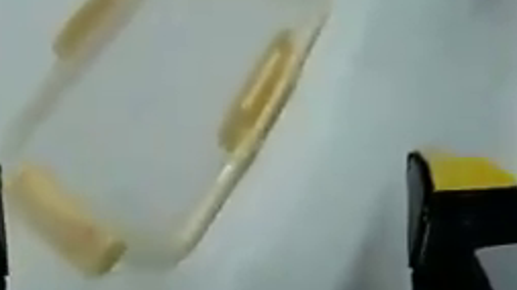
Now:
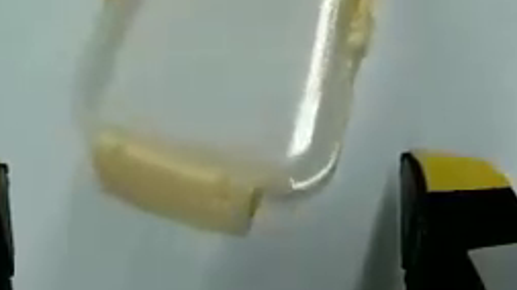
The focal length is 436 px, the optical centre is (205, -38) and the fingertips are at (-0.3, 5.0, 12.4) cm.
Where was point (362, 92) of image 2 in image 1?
[244, 192]
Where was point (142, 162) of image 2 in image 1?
[41, 198]
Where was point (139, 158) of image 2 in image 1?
[40, 195]
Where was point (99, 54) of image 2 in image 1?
[36, 108]
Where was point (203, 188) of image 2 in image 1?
[76, 230]
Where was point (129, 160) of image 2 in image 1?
[33, 194]
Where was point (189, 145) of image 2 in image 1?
[80, 194]
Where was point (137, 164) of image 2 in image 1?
[38, 199]
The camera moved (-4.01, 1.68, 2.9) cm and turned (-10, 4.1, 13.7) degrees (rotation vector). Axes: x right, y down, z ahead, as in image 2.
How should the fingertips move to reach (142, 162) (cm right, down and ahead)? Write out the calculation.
Match in image 1: (41, 198)
Lens distortion: too large to triangulate
Estimated depth: about 15.1 cm
Right of the camera: about -2.4 cm
Down from the camera: about 7.5 cm
Offset = (right, down, depth) - fingertips = (-2.4, 7.5, 15.1) - (-0.3, 5.0, 12.4) = (-2.1, 2.5, 2.7) cm
Would closing now pinch that exact spot? no
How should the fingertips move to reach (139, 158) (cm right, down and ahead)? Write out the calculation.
Match in image 1: (40, 195)
Lens distortion: too large to triangulate
Estimated depth: about 15.2 cm
Right of the camera: about -2.5 cm
Down from the camera: about 7.4 cm
Offset = (right, down, depth) - fingertips = (-2.5, 7.4, 15.2) - (-0.3, 5.0, 12.4) = (-2.2, 2.4, 2.8) cm
Would closing now pinch that exact spot? no
